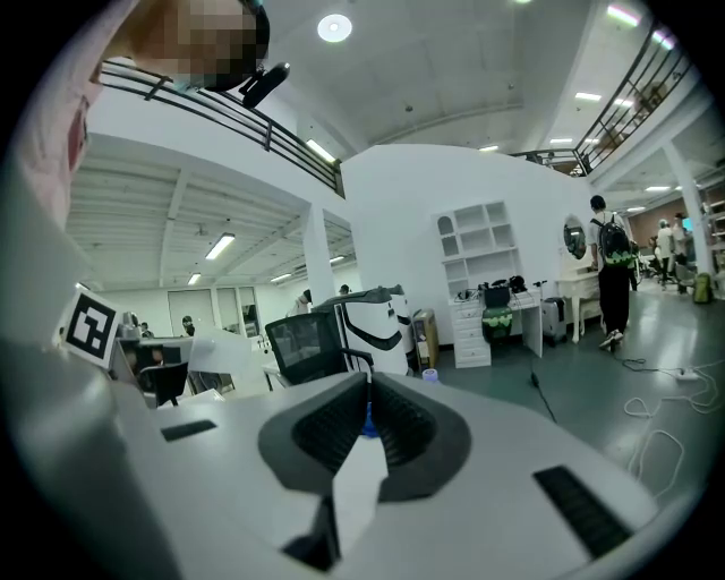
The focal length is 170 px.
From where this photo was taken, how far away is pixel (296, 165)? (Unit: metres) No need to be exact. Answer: 1.9
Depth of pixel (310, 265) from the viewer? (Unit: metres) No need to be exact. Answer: 2.0
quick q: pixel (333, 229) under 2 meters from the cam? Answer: No.
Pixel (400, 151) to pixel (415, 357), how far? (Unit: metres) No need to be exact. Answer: 3.1
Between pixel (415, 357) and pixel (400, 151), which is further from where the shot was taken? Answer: pixel (400, 151)
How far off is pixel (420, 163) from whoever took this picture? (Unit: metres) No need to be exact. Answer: 2.2
